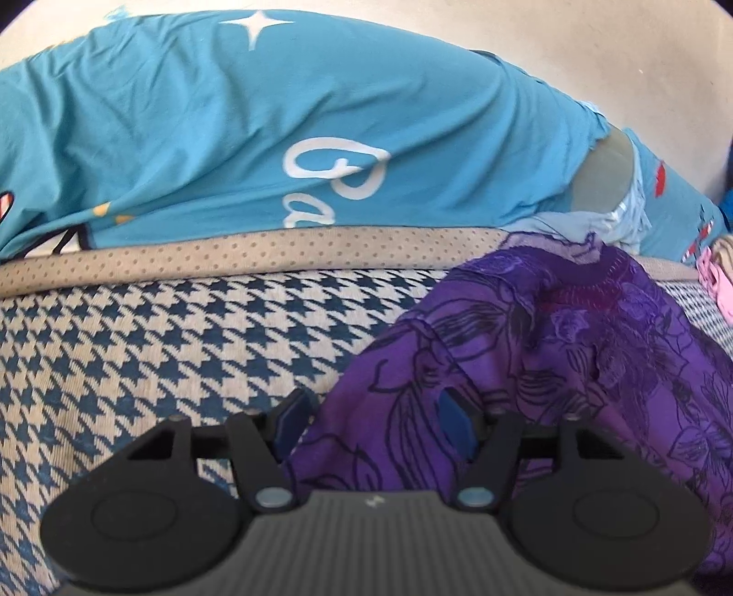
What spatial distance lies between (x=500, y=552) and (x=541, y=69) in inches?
17.82

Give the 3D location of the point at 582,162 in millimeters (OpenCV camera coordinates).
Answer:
(223, -163, 289)

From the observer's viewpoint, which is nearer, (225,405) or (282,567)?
(282,567)

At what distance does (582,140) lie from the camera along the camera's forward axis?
0.874 feet

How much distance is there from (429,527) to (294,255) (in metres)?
0.202

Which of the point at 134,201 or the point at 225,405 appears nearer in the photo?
the point at 225,405

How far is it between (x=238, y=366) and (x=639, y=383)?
29.7 centimetres

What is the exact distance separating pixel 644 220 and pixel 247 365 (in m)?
0.491

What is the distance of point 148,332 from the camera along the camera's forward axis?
0.168 m

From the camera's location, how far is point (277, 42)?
0.552ft

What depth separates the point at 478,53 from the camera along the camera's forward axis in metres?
0.238

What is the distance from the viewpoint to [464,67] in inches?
8.53

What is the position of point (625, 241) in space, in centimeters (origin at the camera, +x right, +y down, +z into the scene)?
(33.2, -9.7, 35.3)

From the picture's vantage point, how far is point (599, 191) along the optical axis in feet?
1.036

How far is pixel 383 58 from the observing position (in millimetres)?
196

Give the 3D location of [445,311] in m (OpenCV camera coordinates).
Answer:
(0.039, -0.002, 0.187)

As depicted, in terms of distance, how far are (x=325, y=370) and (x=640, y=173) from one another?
0.453 metres

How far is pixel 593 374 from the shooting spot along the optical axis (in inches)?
7.52

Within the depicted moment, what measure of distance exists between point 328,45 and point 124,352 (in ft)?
0.776

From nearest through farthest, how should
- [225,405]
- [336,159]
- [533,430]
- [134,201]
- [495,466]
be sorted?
[495,466] < [533,430] < [225,405] < [134,201] < [336,159]

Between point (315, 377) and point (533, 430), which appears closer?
point (533, 430)

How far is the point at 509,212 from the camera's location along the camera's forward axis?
0.289 m

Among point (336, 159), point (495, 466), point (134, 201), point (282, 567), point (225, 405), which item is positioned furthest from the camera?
point (336, 159)
